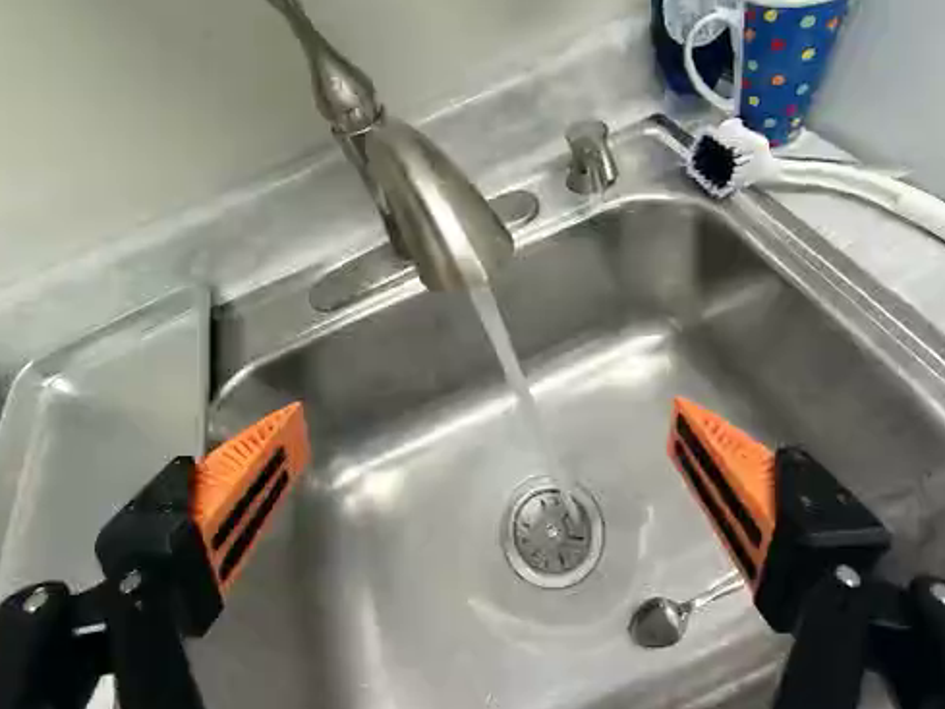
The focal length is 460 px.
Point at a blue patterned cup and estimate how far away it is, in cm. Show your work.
Position in the image: (785, 33)
Endpoints: (716, 12), (828, 58)
Apparent size = sqrt((828 - 716)^2 + (58 - 12)^2) = 121 px
True size: about 10.0 cm
Depth = focal length * true size / apparent size = 460 * 10.0 / 121 = 38.0 cm
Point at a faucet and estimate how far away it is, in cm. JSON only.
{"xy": [441, 226], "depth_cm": 22.4}
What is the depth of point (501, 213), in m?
0.487
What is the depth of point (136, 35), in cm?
36.3
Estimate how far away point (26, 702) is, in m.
0.081
